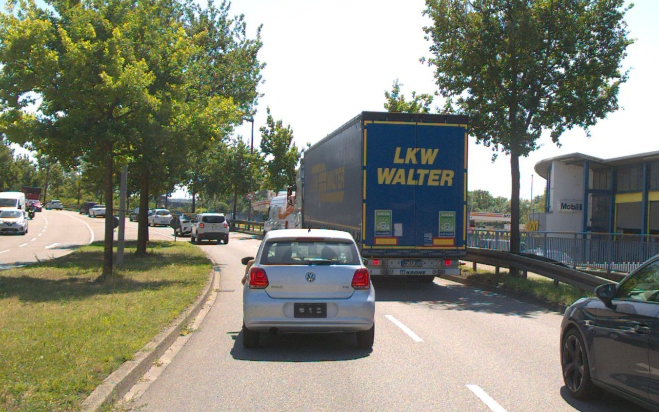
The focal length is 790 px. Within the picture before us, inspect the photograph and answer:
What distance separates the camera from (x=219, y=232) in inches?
1761

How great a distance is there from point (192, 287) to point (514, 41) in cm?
919

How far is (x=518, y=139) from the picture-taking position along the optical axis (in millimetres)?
19853

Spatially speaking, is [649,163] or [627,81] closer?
[627,81]

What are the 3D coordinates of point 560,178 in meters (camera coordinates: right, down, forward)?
(13.26, -1.52, 44.71)

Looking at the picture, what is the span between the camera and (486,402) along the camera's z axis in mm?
6856

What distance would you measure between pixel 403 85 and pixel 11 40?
1861cm

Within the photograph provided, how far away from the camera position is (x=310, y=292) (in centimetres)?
936

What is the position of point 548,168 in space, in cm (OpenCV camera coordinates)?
(1351, -223, 4825)

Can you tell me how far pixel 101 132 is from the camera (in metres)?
17.2

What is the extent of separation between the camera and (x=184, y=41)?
20.1 m

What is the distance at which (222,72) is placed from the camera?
29053mm

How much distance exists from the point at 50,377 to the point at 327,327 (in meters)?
3.31

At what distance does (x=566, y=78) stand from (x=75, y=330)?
1402 cm

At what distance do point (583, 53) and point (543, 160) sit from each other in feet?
92.0

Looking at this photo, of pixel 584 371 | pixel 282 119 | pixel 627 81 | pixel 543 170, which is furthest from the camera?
pixel 282 119

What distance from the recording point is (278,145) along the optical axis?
5446 centimetres

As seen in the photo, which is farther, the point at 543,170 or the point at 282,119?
the point at 282,119

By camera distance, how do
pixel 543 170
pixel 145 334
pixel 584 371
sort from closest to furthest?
pixel 584 371, pixel 145 334, pixel 543 170

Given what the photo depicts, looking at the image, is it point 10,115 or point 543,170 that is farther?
point 543,170

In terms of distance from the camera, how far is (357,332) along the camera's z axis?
33.5 ft

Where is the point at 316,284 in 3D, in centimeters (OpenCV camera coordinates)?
(-16, 89, 945)

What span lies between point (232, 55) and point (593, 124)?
16.3m
